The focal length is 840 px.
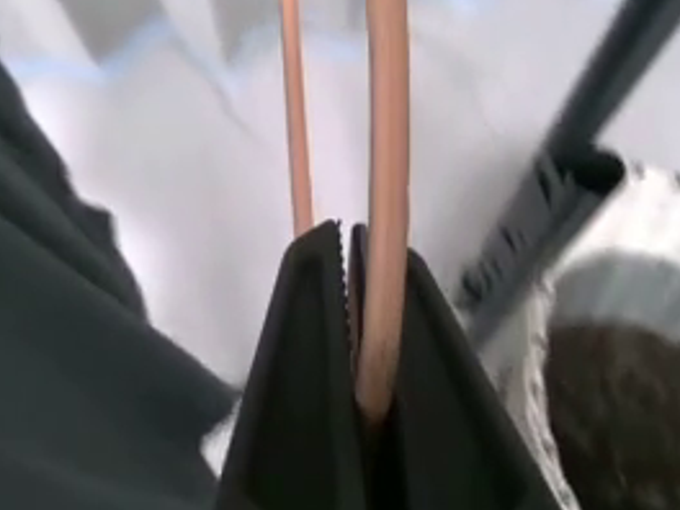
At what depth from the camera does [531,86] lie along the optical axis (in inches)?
49.63

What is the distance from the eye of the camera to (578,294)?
92.7 cm

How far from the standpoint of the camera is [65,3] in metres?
1.06

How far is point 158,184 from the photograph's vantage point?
1.19m

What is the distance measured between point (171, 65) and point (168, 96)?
0.05 meters

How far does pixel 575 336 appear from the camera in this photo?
1.00 meters

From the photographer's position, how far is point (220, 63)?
1211 millimetres

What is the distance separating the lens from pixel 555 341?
99.3cm

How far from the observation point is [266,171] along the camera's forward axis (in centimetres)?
119.6

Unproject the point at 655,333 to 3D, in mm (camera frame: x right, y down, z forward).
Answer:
(365, 92, 988)

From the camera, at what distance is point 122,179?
1.19m

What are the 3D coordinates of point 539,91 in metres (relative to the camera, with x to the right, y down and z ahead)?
(0.292, -0.240, 1.258)

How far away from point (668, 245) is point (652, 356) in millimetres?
224

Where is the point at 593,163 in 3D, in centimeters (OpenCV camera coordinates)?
(12.0, -4.3, 40.7)
